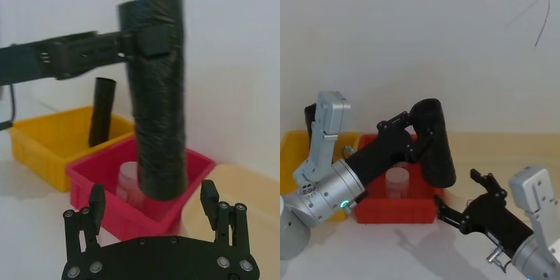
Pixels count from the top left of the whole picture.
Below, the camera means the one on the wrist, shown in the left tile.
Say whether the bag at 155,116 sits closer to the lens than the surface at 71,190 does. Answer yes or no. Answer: Yes.
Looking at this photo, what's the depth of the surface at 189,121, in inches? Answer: 19.2 in.
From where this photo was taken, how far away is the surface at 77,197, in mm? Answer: 356 mm.
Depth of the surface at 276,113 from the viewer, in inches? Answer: 15.5 in.
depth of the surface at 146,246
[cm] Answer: 11.3 cm.
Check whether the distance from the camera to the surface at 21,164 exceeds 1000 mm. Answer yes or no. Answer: No.
